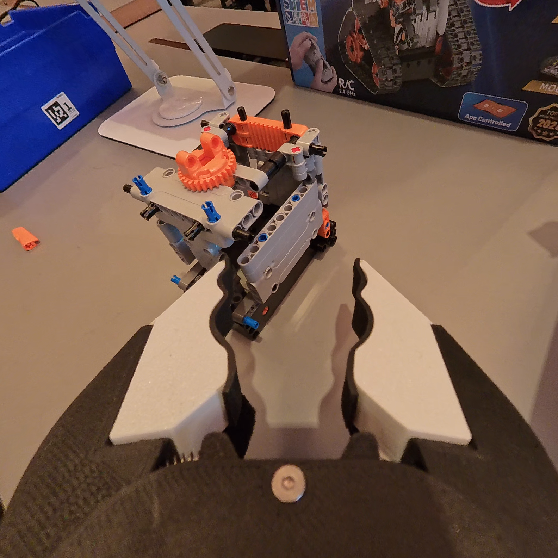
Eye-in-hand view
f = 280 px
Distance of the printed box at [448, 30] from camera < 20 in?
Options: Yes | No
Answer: Yes
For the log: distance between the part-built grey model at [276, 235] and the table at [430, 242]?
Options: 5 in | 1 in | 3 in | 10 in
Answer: 5 in
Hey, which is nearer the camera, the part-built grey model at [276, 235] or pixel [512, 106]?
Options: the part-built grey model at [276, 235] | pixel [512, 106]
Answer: the part-built grey model at [276, 235]
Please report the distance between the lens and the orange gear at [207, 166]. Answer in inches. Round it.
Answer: 5 in
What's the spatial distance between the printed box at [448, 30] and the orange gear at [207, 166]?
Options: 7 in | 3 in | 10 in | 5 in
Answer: 10 in
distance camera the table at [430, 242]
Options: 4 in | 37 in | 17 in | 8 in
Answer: 8 in
